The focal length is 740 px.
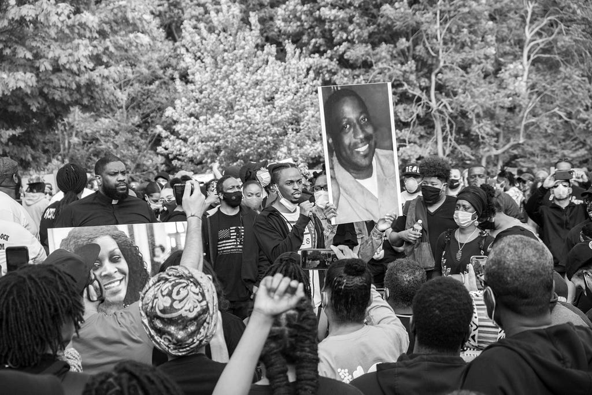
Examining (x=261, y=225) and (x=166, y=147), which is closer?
(x=261, y=225)

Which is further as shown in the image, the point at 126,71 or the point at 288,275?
the point at 126,71

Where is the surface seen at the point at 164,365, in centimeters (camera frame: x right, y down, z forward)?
(-54, 69, 303)

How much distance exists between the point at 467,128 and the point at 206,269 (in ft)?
87.4

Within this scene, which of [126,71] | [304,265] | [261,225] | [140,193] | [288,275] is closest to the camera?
[288,275]

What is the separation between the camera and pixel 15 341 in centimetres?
270

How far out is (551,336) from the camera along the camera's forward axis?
299 centimetres

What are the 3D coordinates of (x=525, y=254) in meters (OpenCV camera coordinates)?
(0.96, 0.24, 3.10)

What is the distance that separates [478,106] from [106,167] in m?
22.8

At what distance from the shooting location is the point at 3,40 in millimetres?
15508

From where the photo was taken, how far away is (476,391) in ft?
9.41

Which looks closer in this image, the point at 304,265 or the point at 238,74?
the point at 304,265

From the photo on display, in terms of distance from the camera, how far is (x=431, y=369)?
3254 millimetres

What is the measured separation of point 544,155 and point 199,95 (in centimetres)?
1438

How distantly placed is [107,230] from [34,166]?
515 inches

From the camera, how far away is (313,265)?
5.39 m

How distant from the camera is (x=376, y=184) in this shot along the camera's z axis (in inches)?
294

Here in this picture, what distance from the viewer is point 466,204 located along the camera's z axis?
6930mm

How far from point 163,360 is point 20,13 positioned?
43.2 ft

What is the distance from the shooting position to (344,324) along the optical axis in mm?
4047

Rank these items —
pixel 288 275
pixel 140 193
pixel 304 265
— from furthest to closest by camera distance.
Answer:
pixel 140 193, pixel 304 265, pixel 288 275

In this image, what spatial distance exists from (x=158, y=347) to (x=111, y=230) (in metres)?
2.86

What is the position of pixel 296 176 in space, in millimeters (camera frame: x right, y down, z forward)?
(8, -199, 7059)
